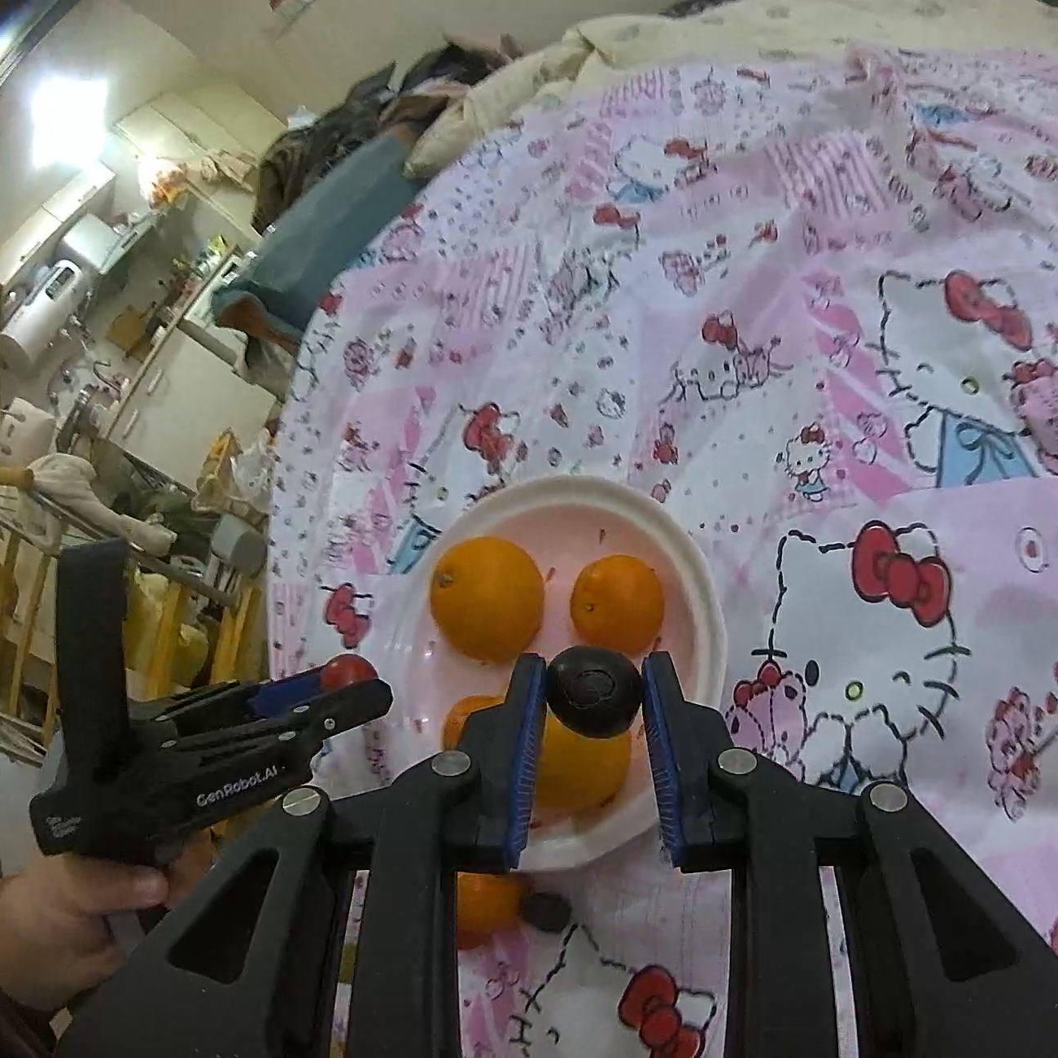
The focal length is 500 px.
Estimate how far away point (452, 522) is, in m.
0.32
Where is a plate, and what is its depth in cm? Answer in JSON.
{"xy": [566, 523], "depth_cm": 26.7}
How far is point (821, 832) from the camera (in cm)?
6.0
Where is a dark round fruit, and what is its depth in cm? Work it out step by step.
Pixel: (593, 684)
Edges: (587, 737), (598, 648)
Span in the image = sqrt((598 - 587)^2 + (737 - 648)^2) = 90 px
Real span: about 2.1 cm
Distance from the camera = focal length * real span / span in the image = 500 * 2.1 / 90 = 11.7 cm
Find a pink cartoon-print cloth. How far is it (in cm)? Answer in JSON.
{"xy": [919, 328], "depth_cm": 20.0}
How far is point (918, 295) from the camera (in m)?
0.20
